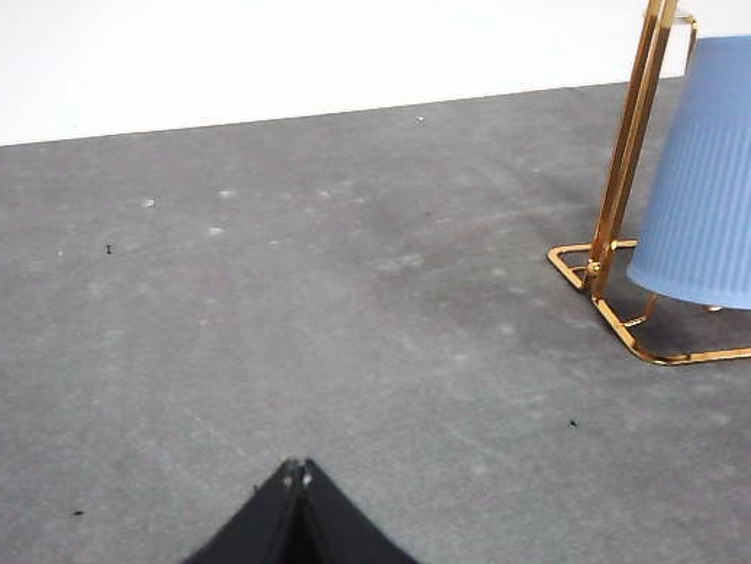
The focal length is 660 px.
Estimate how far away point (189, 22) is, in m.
0.644
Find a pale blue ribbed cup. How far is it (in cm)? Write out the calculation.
Position in the image: (690, 257)
Opposite edges: (689, 67), (689, 300)
Size in the image = 300 - 67 = 233 px
Actual size ≈ 10.3 cm
Depth = focal length * actual size / size in the image = 660 * 10.3 / 233 = 29.2 cm
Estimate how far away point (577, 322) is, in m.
0.368
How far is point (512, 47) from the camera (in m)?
0.719
